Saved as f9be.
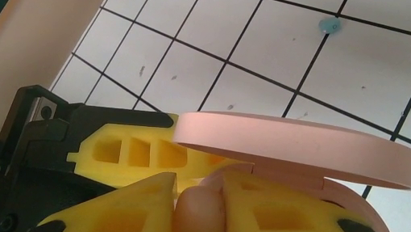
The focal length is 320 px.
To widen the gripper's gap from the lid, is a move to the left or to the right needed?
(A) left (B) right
(A)
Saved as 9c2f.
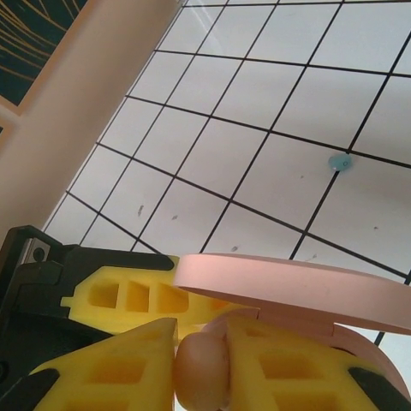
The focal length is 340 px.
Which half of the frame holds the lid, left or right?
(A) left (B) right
(B)
